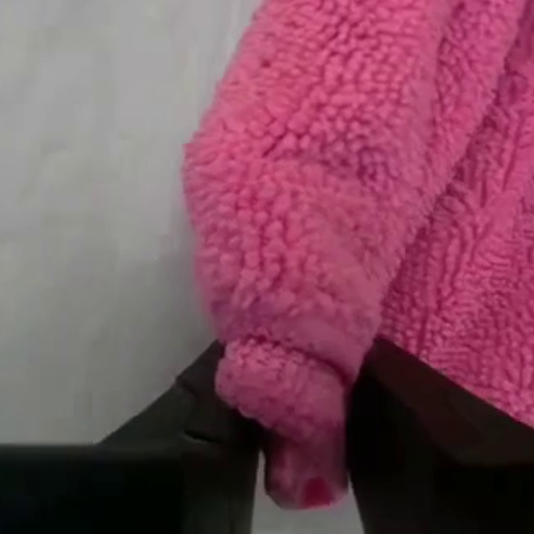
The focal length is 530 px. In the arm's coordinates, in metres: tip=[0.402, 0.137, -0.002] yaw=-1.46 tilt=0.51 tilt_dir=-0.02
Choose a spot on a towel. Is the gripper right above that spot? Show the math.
Towel: at (290, 323)
Where the gripper would land: (297, 331)
Error right in the picture ≈ -0.007 m
Error up in the picture ≈ 0.002 m
Picture right, in the arm's axes = (cos(yaw), sin(yaw)) = (cos(-1.46), sin(-1.46)) = (0.111, -0.994)
Picture up, in the arm's axes = (-sin(yaw), cos(yaw)) = (0.994, 0.111)
Move = error right × picture right + error up × picture up = -0.007 × (0.111, -0.994) + 0.002 × (0.994, 0.111) = (0.001, 0.007) m
New position = tip + move = (0.402, 0.137) + (0.001, 0.007) = (0.403, 0.144) m
Distance to move = √(0.001² + 0.007²) = 0.007 m
Lined up (within 0.02 m)? 0.007 < 0.02, so yes
